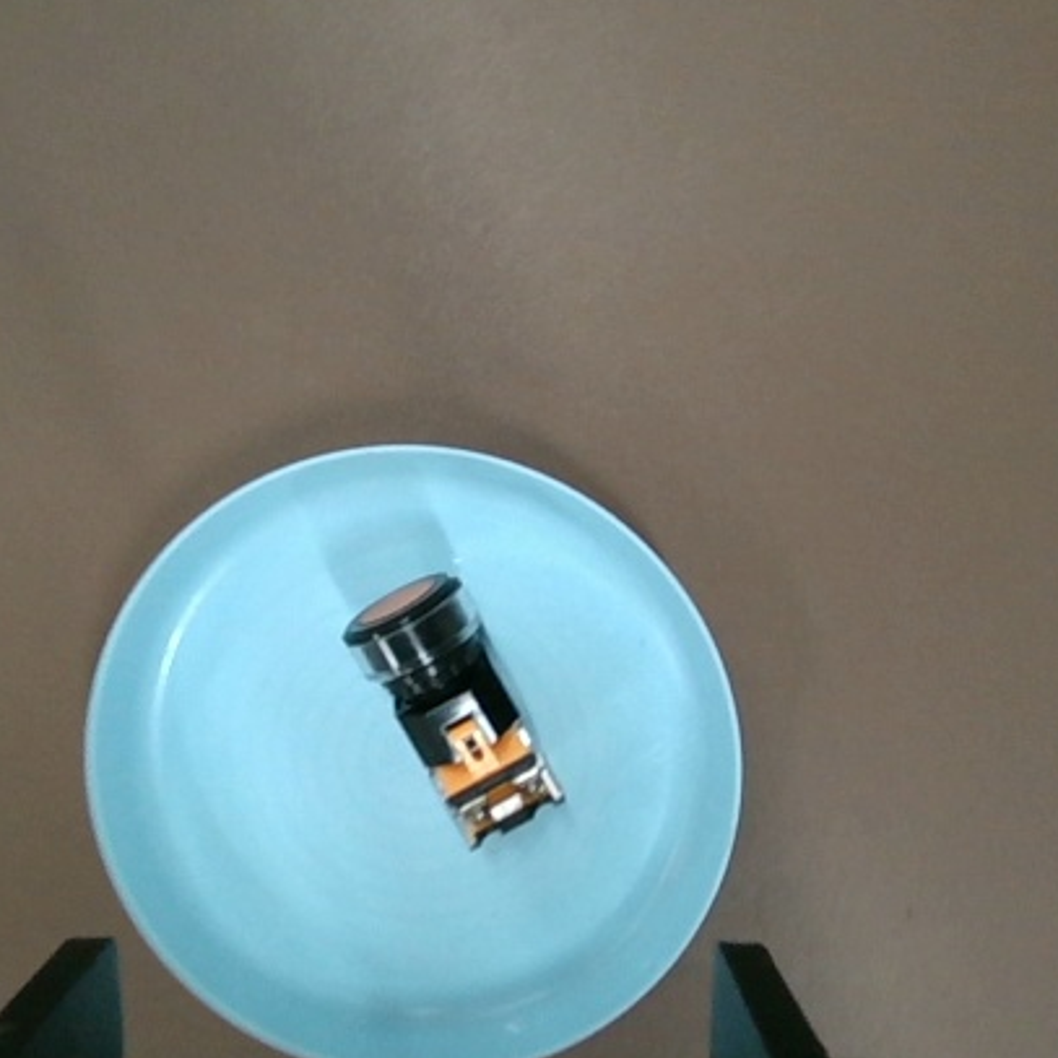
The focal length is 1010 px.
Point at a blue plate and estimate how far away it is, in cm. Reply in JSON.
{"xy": [295, 866], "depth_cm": 30.7}
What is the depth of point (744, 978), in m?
0.134
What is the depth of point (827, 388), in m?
0.281
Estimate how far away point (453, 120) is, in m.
0.274
